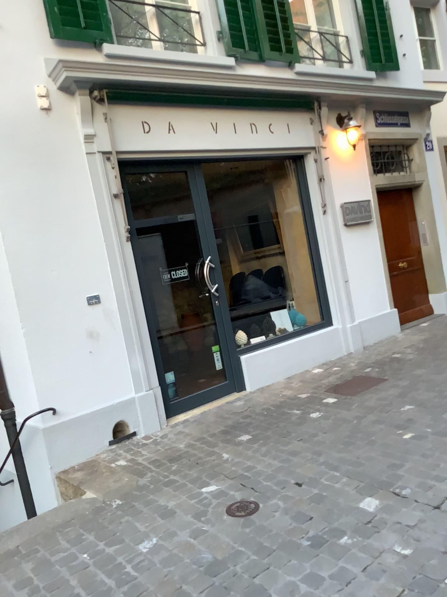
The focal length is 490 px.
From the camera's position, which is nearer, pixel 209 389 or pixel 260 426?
pixel 260 426

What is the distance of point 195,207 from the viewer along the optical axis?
4.91 m

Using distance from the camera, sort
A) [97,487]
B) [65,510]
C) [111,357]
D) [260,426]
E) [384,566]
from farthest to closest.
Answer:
1. [111,357]
2. [260,426]
3. [97,487]
4. [65,510]
5. [384,566]

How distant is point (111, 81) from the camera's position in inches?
165

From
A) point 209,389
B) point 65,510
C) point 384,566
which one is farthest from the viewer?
point 209,389

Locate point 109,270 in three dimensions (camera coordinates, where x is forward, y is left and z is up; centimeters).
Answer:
(423, 97, 18)

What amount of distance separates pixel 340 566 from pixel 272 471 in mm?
993

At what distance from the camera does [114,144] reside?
13.9ft

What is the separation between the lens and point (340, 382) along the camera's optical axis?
15.4ft

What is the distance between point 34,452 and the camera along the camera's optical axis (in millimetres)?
3953

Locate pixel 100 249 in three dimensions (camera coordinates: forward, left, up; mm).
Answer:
(4191, 1038, 359)

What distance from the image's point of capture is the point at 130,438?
4141 mm

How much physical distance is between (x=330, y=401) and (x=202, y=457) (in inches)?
51.4

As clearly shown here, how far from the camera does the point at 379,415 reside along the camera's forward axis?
371 centimetres

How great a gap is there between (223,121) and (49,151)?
70.1 inches

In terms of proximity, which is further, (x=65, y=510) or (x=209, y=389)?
(x=209, y=389)

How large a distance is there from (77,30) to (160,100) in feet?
2.94

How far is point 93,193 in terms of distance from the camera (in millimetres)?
4188

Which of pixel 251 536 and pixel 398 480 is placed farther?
pixel 398 480

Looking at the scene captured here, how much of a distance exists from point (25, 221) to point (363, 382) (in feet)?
10.6

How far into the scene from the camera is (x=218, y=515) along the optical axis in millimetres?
2688

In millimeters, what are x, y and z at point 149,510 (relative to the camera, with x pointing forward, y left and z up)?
(2879, 428, -1273)

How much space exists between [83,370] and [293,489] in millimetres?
2023
